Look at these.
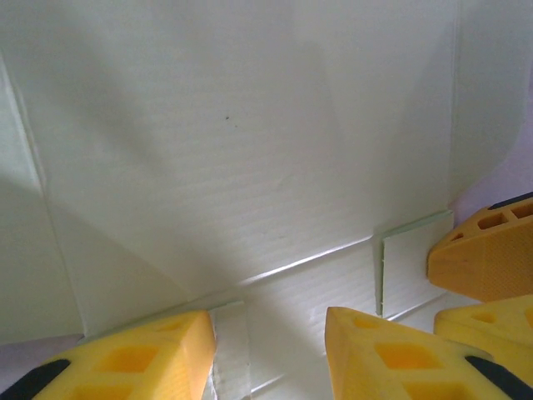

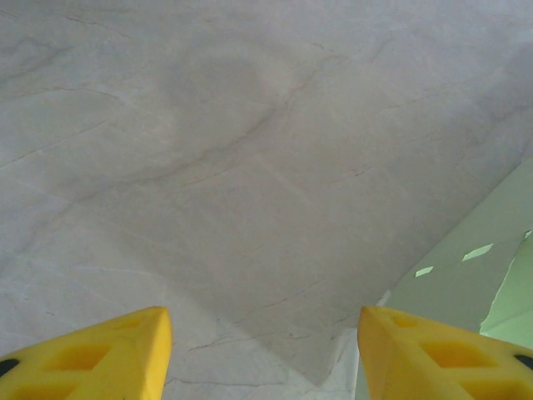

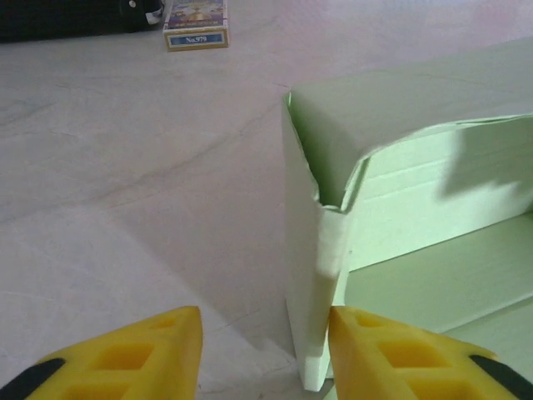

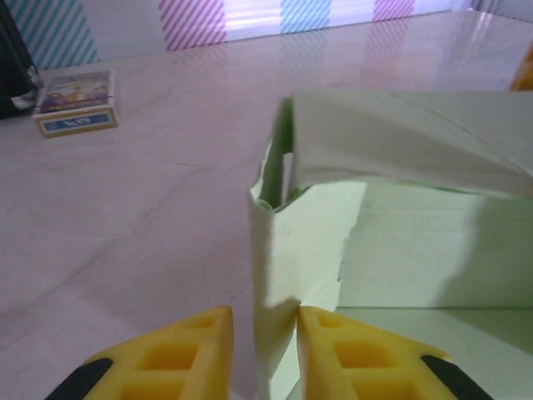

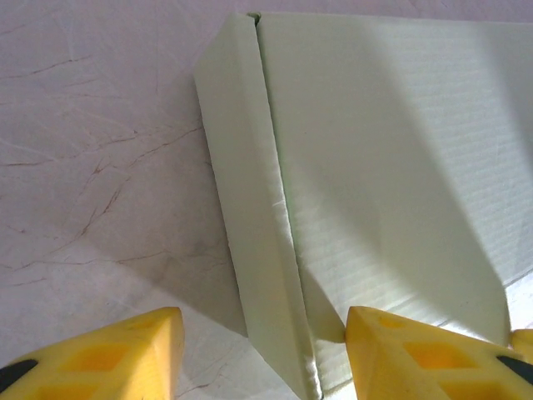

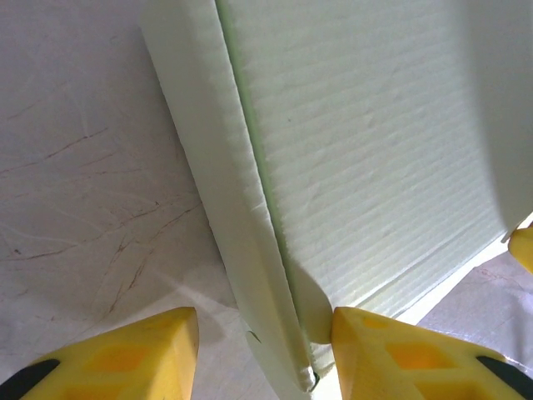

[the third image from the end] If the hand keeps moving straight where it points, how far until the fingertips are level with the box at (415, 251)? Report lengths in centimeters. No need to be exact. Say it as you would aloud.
Three centimetres.

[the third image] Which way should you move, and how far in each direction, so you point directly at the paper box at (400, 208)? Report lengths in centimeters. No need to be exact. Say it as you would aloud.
Five centimetres to the right and one centimetre up.

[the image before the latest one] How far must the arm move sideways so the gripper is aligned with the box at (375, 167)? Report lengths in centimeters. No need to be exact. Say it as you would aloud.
Three centimetres to the right.

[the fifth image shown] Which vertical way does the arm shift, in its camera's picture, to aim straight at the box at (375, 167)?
Up.

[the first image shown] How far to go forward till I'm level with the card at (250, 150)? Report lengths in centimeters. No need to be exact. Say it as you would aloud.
Two centimetres.

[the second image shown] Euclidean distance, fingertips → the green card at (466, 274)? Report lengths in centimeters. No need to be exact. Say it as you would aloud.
Ten centimetres.

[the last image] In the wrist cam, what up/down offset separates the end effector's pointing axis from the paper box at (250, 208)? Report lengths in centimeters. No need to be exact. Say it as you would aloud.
Four centimetres up.

